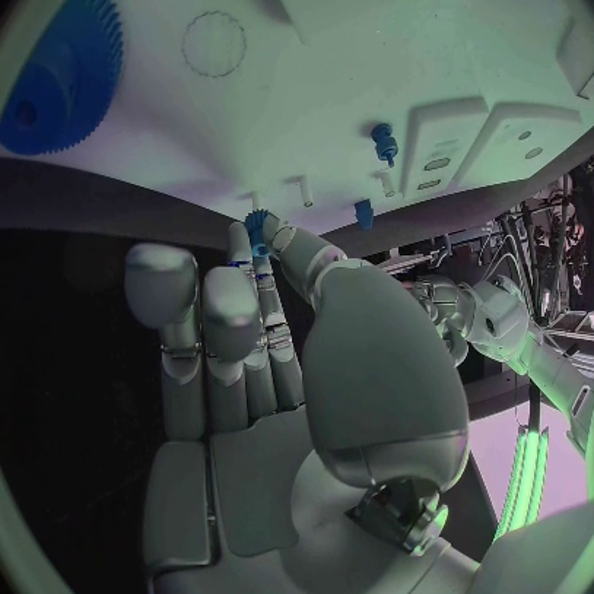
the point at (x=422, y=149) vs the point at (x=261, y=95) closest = point at (x=261, y=95)
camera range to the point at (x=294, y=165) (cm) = 12.2
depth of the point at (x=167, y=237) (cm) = 17.6
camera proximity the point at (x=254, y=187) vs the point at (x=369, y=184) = point at (x=254, y=187)
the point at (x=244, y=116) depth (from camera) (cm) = 7.6
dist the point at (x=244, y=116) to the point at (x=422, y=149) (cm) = 12.7
